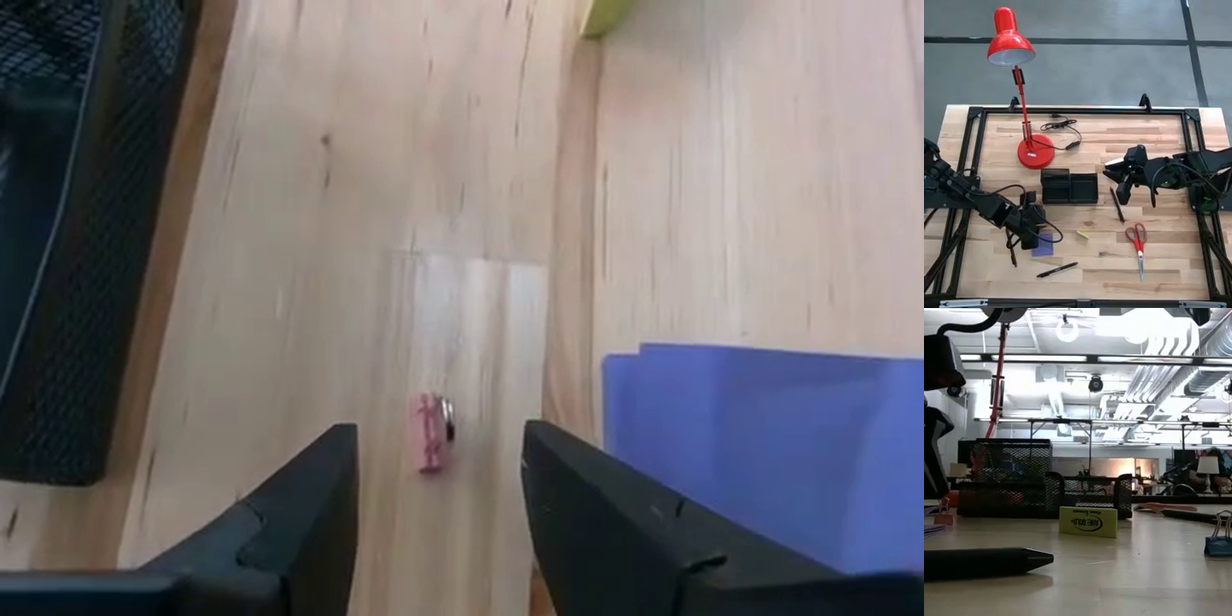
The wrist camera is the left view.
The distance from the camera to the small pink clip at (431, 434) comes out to 5.3 inches.
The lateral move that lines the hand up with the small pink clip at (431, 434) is 0.1 inches to the left.
